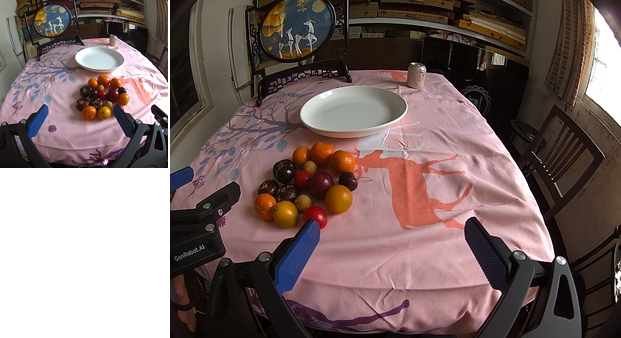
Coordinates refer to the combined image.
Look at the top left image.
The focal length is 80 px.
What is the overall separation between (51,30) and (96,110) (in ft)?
2.001

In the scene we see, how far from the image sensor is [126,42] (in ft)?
3.686

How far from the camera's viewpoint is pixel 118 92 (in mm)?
244

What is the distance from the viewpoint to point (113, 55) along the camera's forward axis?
424mm

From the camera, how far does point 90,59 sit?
0.409 metres

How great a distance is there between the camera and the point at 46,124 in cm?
19.5

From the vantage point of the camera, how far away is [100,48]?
46.9cm

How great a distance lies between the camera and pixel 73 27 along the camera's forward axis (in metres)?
1.045

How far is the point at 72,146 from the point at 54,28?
0.683 m

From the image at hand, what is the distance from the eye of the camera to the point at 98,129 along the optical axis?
18.1cm

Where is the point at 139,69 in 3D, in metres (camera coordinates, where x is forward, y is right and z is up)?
(0.334, 0.291, 0.072)

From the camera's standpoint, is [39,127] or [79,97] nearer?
[39,127]

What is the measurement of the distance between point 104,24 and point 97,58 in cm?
99.2

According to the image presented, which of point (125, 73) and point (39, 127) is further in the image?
point (125, 73)

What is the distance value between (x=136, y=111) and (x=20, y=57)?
1740 mm

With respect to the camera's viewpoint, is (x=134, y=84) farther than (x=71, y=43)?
No

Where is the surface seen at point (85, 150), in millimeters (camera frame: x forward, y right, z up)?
(132, 5, -148)
